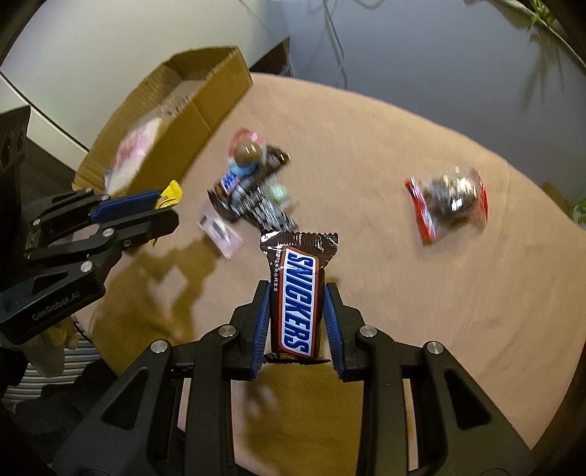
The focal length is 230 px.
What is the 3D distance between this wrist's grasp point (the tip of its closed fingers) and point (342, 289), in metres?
0.057

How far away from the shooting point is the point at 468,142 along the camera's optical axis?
0.190 meters

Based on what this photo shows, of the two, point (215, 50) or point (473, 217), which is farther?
point (215, 50)

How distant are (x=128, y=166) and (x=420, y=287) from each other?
325 mm

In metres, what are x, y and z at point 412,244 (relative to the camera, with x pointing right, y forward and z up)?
(0.099, 0.171, -0.011)

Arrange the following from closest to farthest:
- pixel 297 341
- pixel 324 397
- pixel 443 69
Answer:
pixel 297 341
pixel 324 397
pixel 443 69

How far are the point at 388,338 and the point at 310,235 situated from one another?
0.067 m

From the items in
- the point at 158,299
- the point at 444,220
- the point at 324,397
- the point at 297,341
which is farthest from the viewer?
the point at 158,299

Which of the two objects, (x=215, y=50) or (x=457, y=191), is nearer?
(x=457, y=191)

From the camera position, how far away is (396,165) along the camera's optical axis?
194mm

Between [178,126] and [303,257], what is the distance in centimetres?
18.2

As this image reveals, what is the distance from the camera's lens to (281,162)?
0.209 meters

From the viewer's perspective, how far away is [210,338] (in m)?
0.071

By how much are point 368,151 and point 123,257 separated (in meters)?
0.299

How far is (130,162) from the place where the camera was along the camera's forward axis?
20.4 cm

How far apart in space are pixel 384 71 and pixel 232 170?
23.50 inches

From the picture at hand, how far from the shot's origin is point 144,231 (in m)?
0.111

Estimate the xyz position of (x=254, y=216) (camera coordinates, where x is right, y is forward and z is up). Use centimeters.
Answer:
(-3.4, 19.1, 1.2)

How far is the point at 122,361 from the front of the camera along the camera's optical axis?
173 millimetres

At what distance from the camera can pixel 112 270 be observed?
21.3cm

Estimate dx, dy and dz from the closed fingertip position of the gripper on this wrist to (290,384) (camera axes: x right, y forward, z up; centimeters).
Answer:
(-0.4, 2.4, -8.9)

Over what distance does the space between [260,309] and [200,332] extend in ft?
0.407

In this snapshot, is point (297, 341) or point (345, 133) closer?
point (297, 341)

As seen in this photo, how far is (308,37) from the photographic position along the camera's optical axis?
50.1 centimetres

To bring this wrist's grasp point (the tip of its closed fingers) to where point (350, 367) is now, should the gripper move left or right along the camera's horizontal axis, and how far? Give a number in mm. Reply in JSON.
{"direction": "right", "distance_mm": 18}

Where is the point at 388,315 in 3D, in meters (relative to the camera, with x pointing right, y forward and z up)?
(0.074, 0.159, -0.067)

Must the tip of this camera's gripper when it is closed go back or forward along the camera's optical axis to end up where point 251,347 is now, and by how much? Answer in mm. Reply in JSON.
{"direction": "back", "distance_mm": 57}
